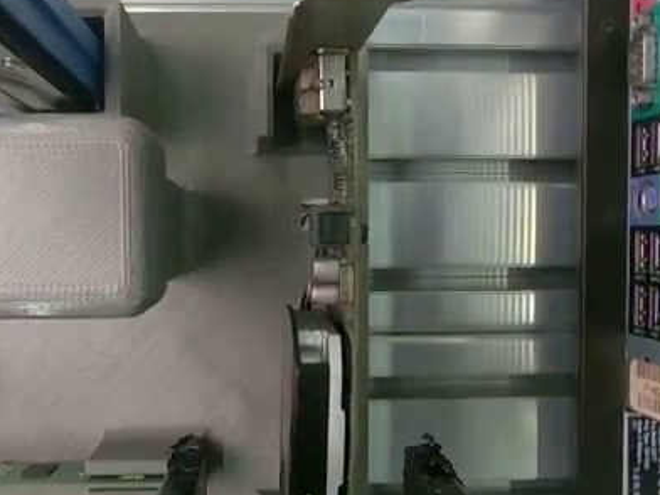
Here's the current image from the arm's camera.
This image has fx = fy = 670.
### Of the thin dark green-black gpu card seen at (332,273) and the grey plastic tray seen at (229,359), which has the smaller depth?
The thin dark green-black gpu card

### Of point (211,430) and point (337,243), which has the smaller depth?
Point (337,243)

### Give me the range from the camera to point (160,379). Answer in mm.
About 229 mm

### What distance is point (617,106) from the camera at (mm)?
About 232 mm

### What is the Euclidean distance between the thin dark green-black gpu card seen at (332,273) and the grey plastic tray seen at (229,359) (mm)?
About 83 mm

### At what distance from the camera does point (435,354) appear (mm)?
About 246 mm

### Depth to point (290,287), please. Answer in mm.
About 234 mm

